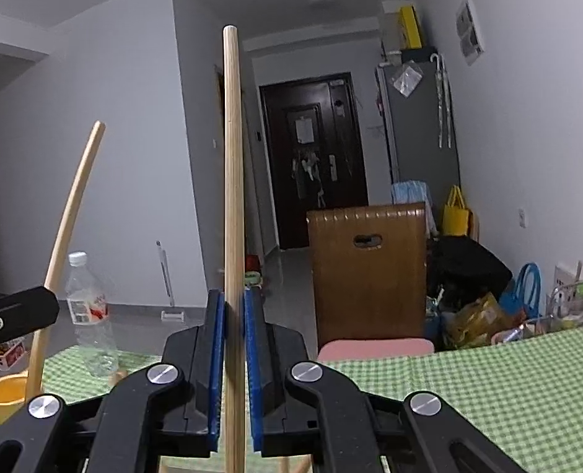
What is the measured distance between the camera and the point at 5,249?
3.168 meters

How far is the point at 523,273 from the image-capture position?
5.200 feet

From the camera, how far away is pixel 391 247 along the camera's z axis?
120.2 centimetres

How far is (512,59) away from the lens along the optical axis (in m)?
1.396

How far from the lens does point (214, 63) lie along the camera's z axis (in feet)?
10.724

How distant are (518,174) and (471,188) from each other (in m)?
0.900

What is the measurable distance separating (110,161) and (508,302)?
2.879m

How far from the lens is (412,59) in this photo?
8.957 ft

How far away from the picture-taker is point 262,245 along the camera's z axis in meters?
4.376

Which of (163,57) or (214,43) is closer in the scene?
(163,57)

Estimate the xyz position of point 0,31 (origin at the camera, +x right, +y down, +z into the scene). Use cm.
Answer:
(-234.7, -166.9, 211.1)

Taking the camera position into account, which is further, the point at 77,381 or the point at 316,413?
the point at 77,381

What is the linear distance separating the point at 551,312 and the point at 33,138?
3.844m

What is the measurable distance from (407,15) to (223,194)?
2253 millimetres

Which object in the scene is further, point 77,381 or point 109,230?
point 109,230

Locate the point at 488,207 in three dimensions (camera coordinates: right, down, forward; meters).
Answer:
(1.236, -0.151, 2.154)

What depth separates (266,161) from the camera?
15.495ft
